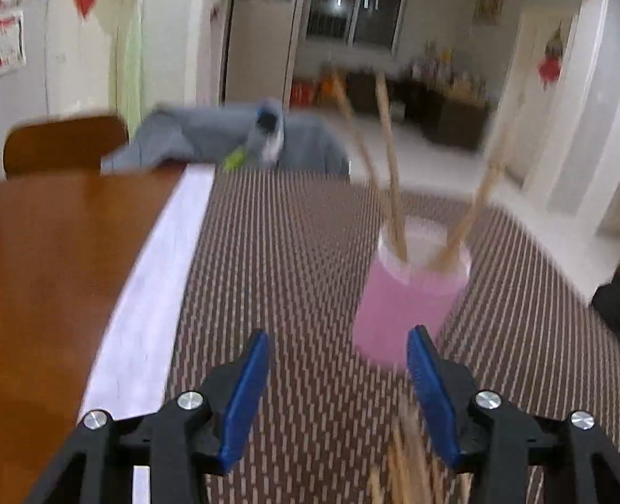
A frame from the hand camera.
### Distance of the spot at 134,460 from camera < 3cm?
No

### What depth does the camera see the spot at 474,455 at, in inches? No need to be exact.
2in

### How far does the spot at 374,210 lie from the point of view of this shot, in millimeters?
534mm

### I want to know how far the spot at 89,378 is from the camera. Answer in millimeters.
233mm

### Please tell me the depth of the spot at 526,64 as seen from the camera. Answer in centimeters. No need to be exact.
266cm

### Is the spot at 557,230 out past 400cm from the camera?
No

